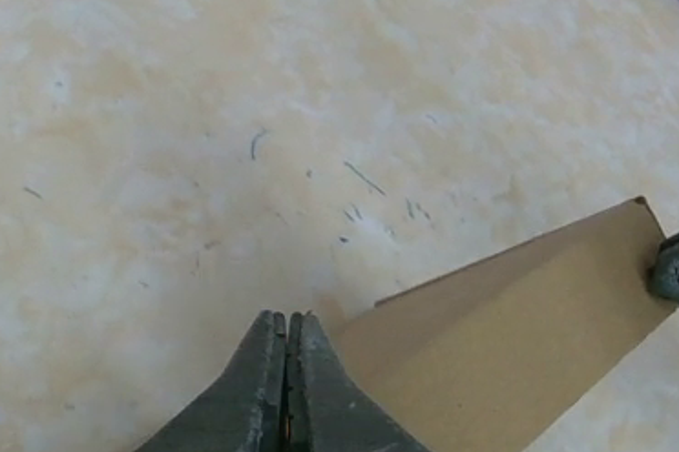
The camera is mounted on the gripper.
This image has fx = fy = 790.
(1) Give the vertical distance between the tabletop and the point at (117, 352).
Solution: 0.0 cm
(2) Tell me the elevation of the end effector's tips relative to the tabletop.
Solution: 13.9 cm
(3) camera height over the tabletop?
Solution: 26.5 cm
